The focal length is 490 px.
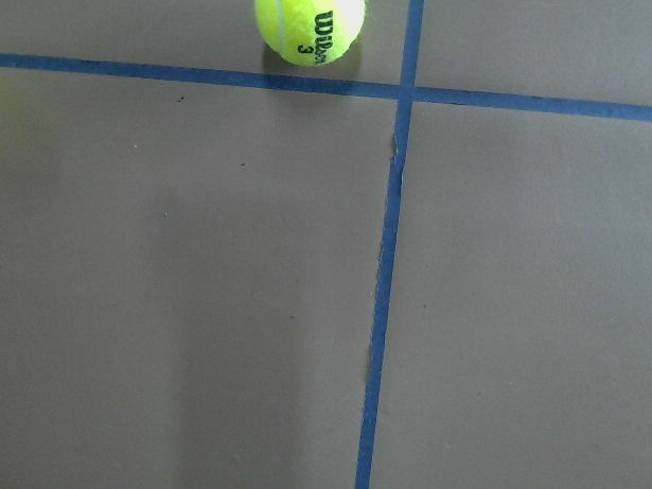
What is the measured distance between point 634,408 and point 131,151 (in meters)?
0.402

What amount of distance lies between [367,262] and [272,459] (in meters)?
0.161

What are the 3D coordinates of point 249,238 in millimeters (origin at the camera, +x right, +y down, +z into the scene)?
(-55, -5, 355)

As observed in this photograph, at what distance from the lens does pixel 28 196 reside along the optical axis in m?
0.365

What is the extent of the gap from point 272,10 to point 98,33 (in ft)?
0.500

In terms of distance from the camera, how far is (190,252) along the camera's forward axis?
14.10 inches

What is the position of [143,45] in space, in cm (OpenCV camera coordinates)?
(-13.2, -14.5, 35.5)

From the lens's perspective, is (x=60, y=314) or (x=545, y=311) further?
(x=60, y=314)

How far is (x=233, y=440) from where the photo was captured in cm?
36.1

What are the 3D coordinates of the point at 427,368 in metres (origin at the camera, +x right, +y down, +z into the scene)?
(0.073, 0.089, 0.350)

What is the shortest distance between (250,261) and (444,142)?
0.529 ft

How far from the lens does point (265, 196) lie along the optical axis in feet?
1.158

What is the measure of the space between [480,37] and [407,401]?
0.260 meters

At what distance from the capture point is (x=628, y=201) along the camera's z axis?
13.26 inches

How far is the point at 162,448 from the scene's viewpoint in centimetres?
36.5

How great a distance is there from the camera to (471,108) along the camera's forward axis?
341 mm

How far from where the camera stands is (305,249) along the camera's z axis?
35.2cm

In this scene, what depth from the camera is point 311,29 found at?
288 mm

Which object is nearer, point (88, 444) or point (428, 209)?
point (428, 209)

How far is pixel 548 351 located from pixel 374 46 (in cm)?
24.6
